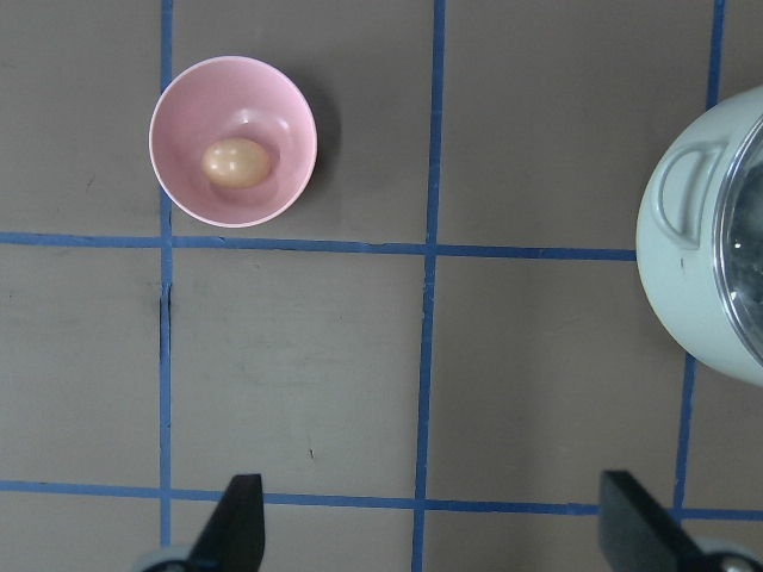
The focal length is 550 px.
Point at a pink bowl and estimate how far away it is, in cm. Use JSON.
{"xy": [229, 95], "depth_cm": 46.9}
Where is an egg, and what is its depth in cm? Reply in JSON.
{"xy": [234, 163], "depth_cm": 46.2}
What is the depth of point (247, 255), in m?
0.503
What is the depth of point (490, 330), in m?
0.504
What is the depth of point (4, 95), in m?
0.497
